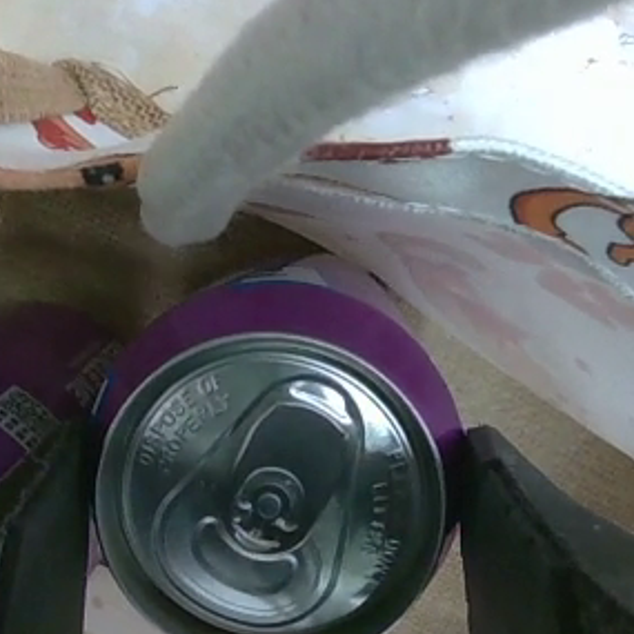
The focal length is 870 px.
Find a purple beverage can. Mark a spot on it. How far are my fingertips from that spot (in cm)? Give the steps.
Where the fingertips would meet: pixel (286, 451), depth ≈ 14.9 cm
Purple beverage can: pixel (281, 448), depth ≈ 13.2 cm
Forward = object depth - fingertip depth = 13.2 - 14.9 = -1.7 cm
Right of the fingertips ≈ -0.1 cm
Down from the fingertips ≈ -0.3 cm
Distance = √(forward² + right² + down²) = √((-1.7)² + (-0.1)² + (-0.3)²) = 1.7 cm
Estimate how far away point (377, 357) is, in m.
0.134
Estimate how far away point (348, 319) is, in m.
0.138
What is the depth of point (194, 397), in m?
0.132
